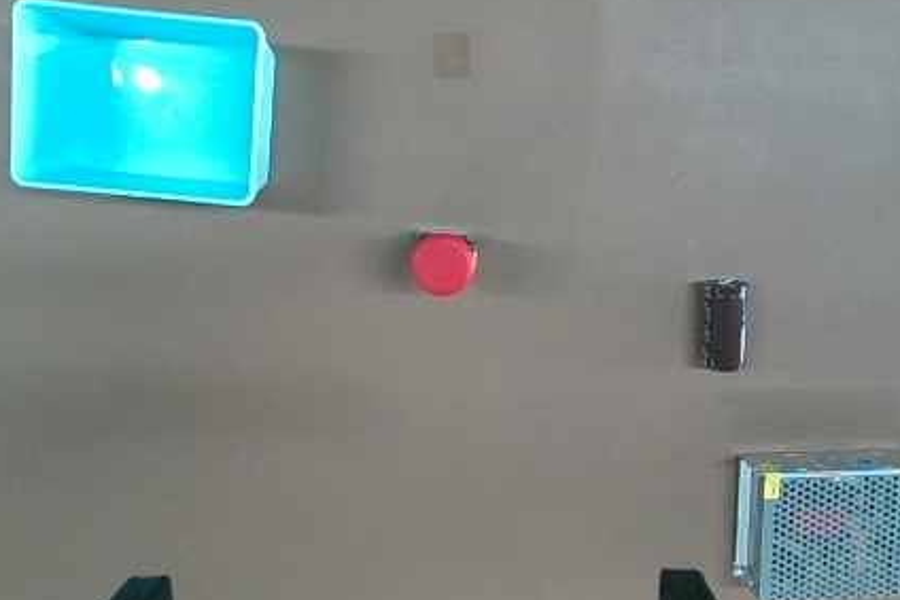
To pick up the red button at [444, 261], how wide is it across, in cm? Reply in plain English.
To fit around the red button at [444, 261], the fingers should spread 4.2 cm.
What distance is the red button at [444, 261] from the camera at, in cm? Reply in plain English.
The range from the camera to the red button at [444, 261] is 50.5 cm.
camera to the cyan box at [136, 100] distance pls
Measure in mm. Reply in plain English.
In this image, the depth of the cyan box at [136, 100] is roughly 555 mm.
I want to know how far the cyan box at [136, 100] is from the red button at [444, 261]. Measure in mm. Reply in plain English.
The actual distance between the cyan box at [136, 100] and the red button at [444, 261] is close to 243 mm.
